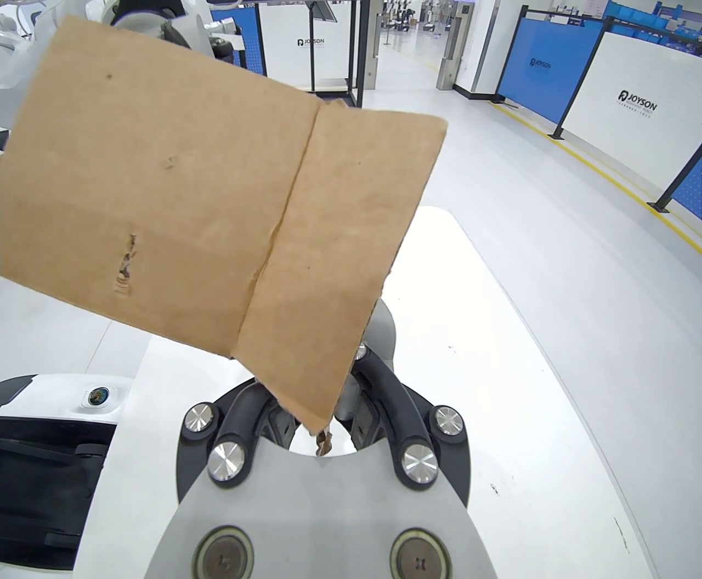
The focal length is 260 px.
Q: Pixel <115, 491> closer than pixel <85, 427>? (Y/N)
A: Y.
Q: Distance of pixel <522, 72> from the lens? (in m)
A: About 2.949 m.
Q: What is the depth value of pixel <68, 353>? (in m)
A: About 1.175 m.
Q: Of pixel <519, 530> and pixel <413, 97>, is the latter farther from the camera? (Y/N)
A: Y.
Q: Compute the depth of pixel <499, 556> in camera coordinates. (in m)
A: About 0.245 m.
